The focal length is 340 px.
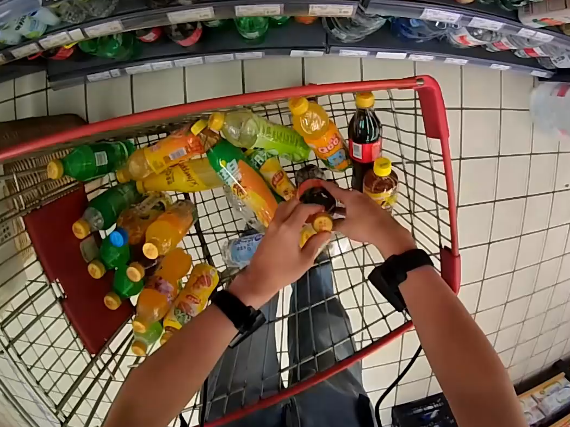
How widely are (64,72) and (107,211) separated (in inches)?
29.13

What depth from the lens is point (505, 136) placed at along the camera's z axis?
118.3cm

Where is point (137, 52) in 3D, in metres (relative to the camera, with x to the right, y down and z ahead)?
(-0.491, -0.484, 0.907)

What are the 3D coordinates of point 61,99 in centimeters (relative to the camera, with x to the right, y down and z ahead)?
(-87.1, -38.8, 101.5)

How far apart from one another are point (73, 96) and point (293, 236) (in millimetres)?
1094

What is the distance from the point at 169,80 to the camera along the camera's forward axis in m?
1.078

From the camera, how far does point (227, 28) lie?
815 millimetres

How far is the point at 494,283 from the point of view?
1.439m

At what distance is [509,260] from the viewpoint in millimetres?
1395

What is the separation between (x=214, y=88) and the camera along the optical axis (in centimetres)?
107.4

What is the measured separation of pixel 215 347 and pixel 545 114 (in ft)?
4.674

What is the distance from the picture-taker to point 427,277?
0.362 m

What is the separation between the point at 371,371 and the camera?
5.482 feet

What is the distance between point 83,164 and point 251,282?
0.352 metres

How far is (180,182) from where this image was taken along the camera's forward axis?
0.645 meters

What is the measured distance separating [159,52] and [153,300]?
754mm

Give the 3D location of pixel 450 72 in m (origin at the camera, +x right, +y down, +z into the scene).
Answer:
(0.605, -0.520, 1.058)

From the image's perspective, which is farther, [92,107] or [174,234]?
[92,107]

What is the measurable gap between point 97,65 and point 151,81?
21.9 centimetres
